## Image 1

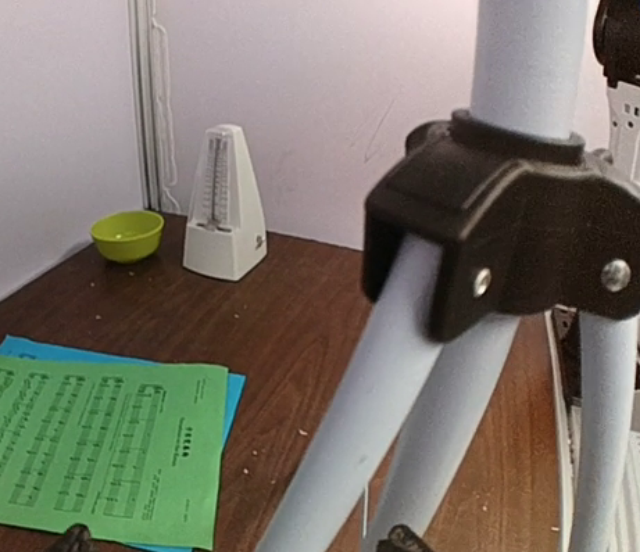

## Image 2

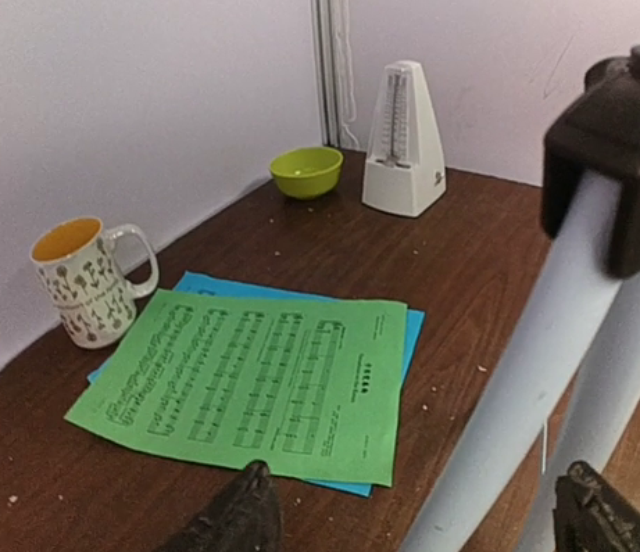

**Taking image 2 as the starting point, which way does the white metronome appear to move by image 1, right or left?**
left

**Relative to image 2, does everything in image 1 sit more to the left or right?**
left

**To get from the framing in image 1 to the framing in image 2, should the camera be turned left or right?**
left

